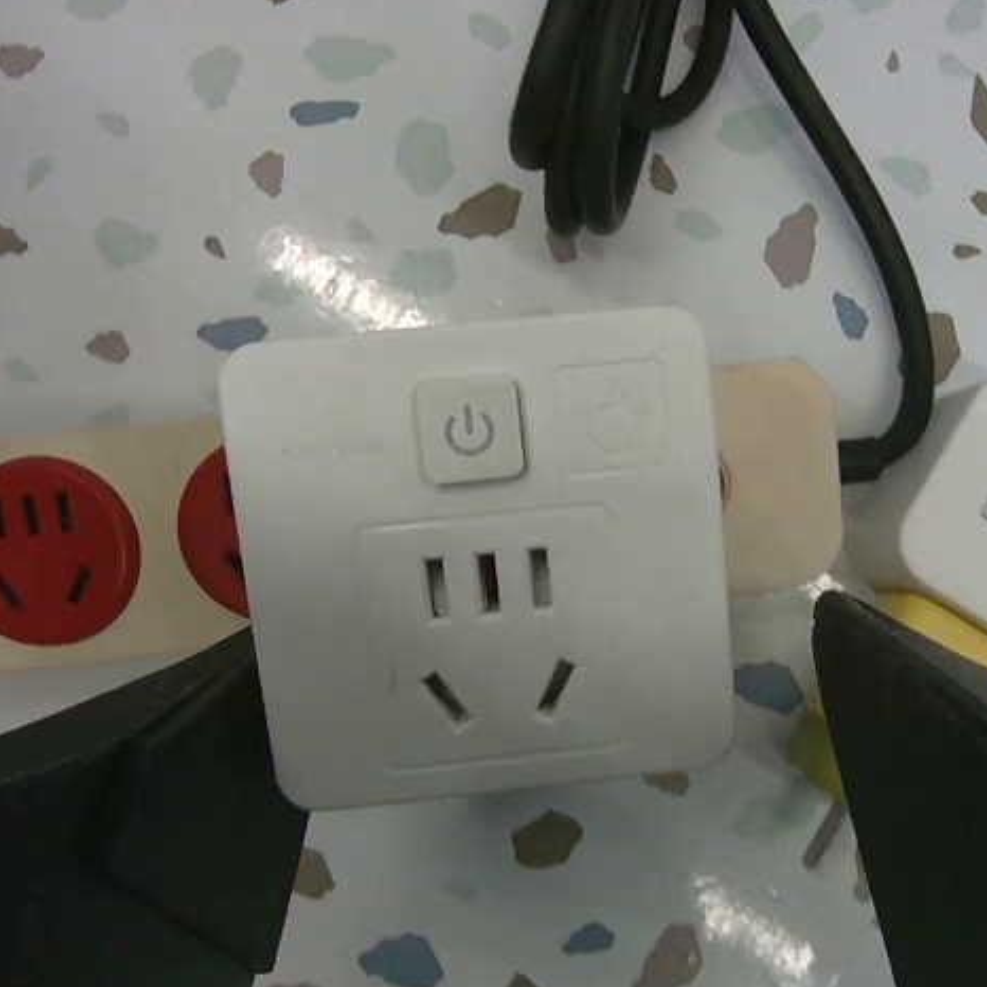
Please say distance from gripper finger tip until the beige power strip at pixel (68,551). Use a full sentence. Measured at the fingertips, my distance to the beige power strip at pixel (68,551) is 0.100 m.
Please say distance from gripper finger tip until the white square socket block at pixel (496,632). Use a full sentence. Measured at the fingertips, my distance to the white square socket block at pixel (496,632) is 0.049 m.
